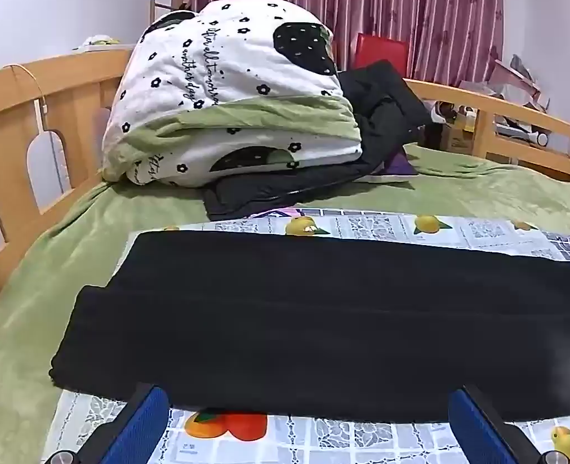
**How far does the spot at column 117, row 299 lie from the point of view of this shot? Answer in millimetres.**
403 mm

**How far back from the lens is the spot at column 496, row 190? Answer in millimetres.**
861 mm

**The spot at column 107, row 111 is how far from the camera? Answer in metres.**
0.843 m

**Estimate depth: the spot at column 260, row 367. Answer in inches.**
13.3 in

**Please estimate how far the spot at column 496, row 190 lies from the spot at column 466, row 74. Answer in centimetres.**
183.5 cm

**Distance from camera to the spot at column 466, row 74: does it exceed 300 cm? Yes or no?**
No

